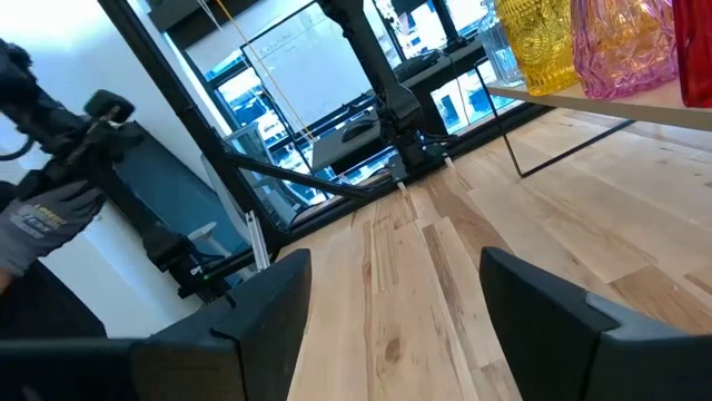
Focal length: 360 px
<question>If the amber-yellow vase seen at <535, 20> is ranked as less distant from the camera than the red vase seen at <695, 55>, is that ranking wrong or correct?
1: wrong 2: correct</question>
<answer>1</answer>
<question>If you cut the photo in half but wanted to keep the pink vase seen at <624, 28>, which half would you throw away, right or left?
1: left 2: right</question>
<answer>1</answer>
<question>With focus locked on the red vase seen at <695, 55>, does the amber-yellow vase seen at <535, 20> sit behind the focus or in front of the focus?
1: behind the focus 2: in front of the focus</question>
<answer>1</answer>
